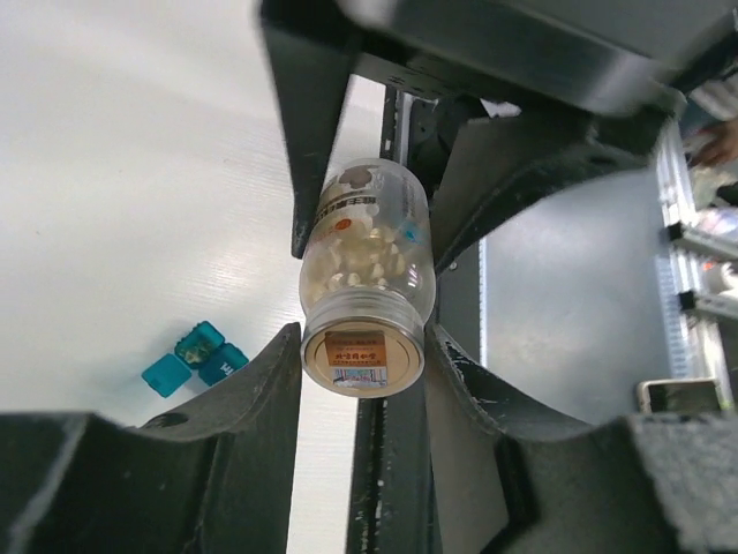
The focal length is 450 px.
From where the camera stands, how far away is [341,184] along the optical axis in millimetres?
179

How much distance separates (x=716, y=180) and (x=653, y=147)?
3.373 ft

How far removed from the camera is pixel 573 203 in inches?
26.73

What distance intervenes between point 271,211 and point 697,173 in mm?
849

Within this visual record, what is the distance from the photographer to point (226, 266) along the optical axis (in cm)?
44.9

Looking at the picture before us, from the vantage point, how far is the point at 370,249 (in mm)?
154

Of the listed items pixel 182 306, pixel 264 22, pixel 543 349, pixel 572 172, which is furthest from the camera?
pixel 543 349

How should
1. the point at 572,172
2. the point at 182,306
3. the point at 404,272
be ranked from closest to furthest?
the point at 572,172, the point at 404,272, the point at 182,306

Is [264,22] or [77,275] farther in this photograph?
[77,275]

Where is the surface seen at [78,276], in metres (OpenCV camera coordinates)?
(-0.261, -0.004, 0.396)

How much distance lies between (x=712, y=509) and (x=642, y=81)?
0.323 ft

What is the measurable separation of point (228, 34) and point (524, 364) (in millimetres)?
532

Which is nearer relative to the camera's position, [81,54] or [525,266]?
[81,54]

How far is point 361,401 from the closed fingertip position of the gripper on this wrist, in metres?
0.338

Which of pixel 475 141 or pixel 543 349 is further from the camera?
pixel 543 349

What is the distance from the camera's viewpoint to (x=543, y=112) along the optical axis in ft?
0.417

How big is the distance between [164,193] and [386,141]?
27.7 centimetres

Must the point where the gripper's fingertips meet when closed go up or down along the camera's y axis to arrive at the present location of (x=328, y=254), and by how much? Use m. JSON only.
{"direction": "up", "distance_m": 0.027}

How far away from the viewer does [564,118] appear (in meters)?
0.115

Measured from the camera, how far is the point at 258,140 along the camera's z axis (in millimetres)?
503

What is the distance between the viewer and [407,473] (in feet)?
1.503

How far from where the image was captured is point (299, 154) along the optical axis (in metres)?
0.148

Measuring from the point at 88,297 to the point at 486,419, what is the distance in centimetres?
41.9

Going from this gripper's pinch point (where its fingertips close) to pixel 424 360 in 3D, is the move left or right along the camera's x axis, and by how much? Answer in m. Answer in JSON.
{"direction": "right", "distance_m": 0.018}

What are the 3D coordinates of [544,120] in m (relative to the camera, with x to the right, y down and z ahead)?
(0.048, -0.045, 0.125)

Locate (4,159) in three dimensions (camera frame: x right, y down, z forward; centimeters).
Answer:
(-32.9, -10.8, 39.8)

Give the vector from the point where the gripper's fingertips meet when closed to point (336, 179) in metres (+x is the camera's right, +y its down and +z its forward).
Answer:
(-0.013, -0.059, 0.036)
